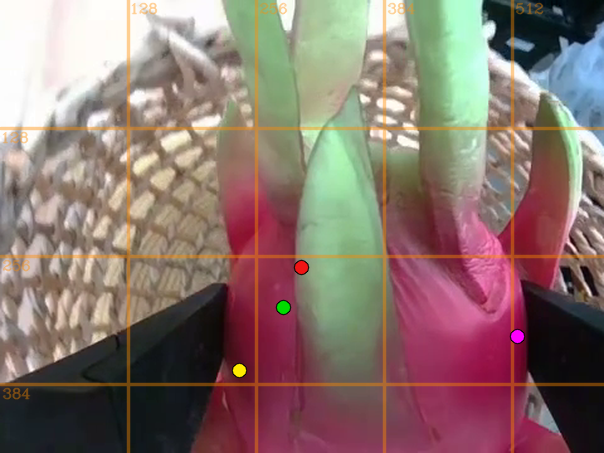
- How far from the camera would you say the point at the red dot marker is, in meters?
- Approximately 0.080 meters.
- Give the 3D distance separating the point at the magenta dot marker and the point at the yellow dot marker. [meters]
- Approximately 0.063 meters.
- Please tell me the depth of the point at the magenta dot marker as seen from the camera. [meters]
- Approximately 0.088 meters.
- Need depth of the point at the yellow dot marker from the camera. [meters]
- Approximately 0.093 meters.
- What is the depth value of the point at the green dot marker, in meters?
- Approximately 0.084 meters.
